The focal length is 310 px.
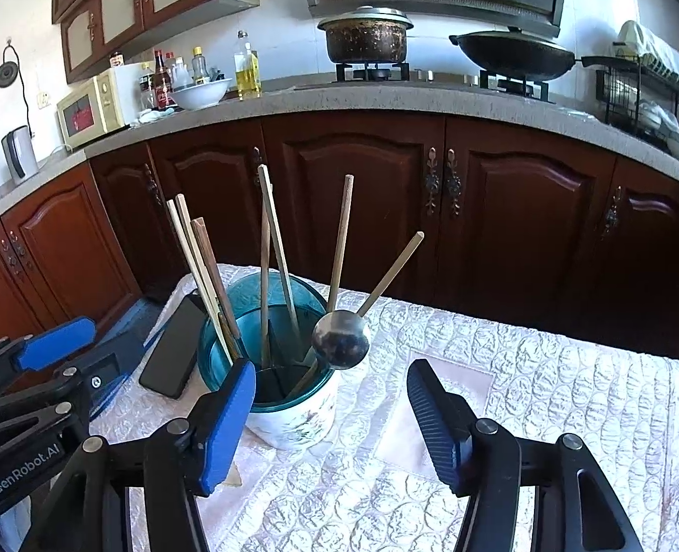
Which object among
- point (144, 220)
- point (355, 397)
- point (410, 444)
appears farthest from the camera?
point (144, 220)

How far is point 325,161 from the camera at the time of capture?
0.630 metres

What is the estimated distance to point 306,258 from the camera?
31.55 inches

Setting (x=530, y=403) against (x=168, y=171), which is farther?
(x=168, y=171)

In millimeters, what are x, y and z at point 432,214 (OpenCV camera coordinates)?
(199, -131, 632)

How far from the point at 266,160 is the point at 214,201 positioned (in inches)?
8.38

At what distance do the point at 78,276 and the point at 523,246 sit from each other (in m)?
1.372

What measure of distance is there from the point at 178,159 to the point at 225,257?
0.324 metres

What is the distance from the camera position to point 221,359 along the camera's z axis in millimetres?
246

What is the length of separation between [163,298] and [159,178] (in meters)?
0.567

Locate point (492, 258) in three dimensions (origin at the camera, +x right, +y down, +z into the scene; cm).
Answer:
(34.8, -4.2, 64.7)

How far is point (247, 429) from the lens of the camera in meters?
0.286

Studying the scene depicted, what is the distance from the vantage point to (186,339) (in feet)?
1.196

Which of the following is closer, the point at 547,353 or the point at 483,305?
the point at 547,353

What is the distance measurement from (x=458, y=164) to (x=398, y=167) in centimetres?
12.3

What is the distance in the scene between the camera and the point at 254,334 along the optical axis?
0.895ft

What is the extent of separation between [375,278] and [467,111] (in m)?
0.460

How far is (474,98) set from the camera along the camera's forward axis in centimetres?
44.9

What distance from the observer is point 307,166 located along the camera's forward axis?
647 mm

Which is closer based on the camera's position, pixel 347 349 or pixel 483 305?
pixel 347 349

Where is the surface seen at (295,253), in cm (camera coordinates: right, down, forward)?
(-11.4, -5.9, 80.0)

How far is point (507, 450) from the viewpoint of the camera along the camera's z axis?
0.063m

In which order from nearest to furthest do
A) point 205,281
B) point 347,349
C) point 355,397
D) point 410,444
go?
point 347,349, point 205,281, point 410,444, point 355,397
